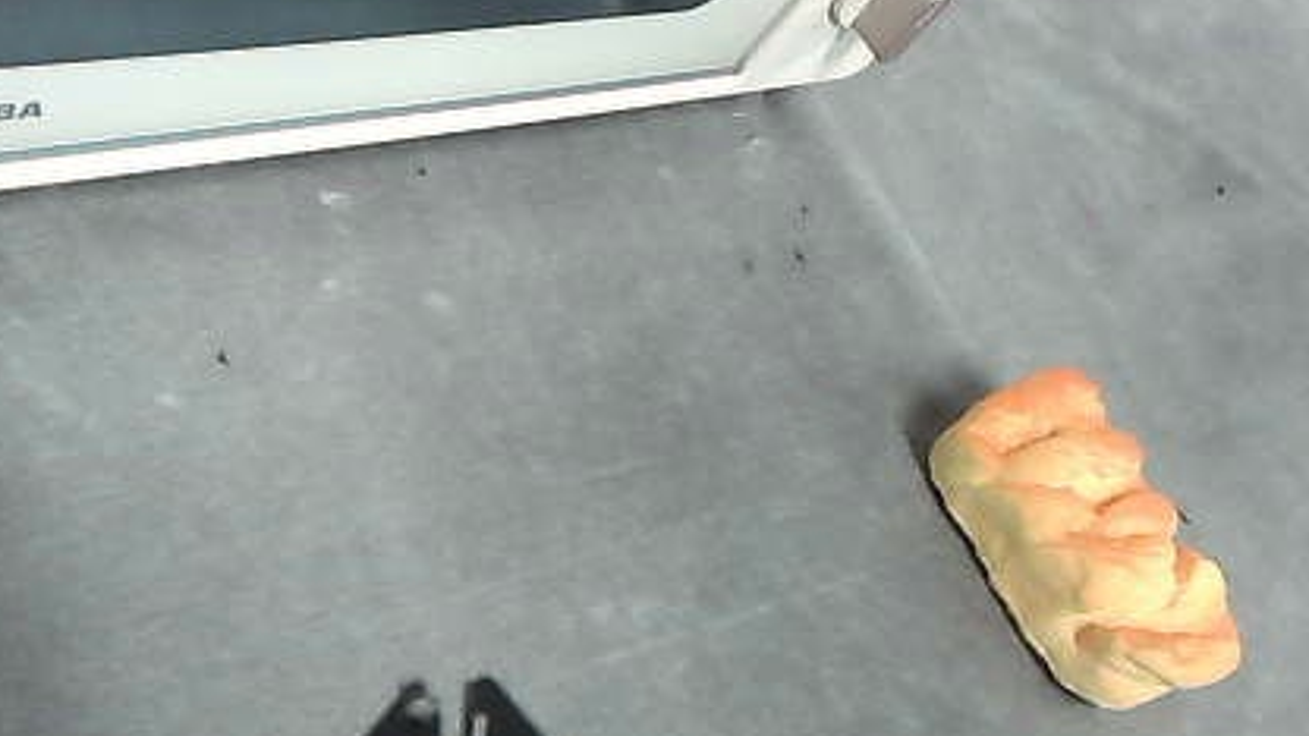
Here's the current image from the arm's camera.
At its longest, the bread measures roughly 4 in.
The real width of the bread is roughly 2 in.
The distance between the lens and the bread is 17 in.
